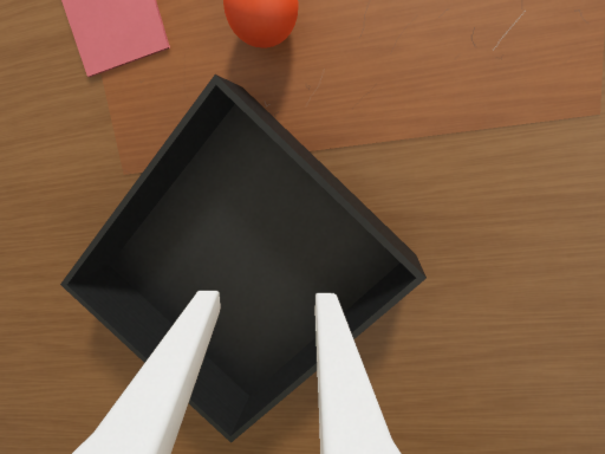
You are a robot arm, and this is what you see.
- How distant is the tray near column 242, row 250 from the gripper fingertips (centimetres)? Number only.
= 15.6
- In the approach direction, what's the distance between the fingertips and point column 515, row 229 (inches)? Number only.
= 4.6
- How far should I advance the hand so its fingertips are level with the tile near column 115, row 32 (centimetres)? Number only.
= 18.6
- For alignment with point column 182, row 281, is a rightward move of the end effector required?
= No.
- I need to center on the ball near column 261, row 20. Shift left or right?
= left
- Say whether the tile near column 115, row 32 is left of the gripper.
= Yes.
